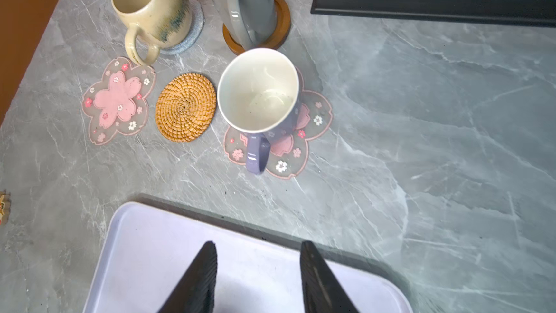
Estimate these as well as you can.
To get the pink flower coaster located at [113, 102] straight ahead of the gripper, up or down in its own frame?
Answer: Go down.
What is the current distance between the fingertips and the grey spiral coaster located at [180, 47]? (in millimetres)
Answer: The gap is 356 mm.
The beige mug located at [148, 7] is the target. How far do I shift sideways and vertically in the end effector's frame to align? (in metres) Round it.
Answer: Aligning the claw with the beige mug located at [148, 7] in the gripper's own frame takes 0.15 m to the left and 0.09 m up.
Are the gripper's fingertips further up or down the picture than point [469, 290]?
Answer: In the picture, the gripper's fingertips appear further up.
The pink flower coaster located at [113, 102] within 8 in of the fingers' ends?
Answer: Nope
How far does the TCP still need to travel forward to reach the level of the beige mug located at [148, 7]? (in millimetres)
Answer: Approximately 259 mm.
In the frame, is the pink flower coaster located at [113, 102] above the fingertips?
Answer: Yep.
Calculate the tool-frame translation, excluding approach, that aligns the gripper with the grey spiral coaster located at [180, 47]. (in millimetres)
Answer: You'd move 137 mm to the left and 39 mm up.
